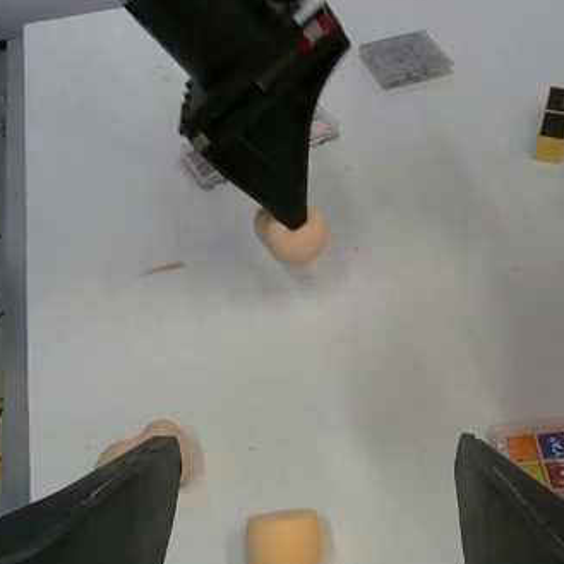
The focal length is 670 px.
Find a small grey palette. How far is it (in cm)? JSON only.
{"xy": [400, 60], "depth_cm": 64.3}
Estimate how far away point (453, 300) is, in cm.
47.4
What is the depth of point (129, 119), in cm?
61.0
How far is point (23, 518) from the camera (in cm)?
9.6
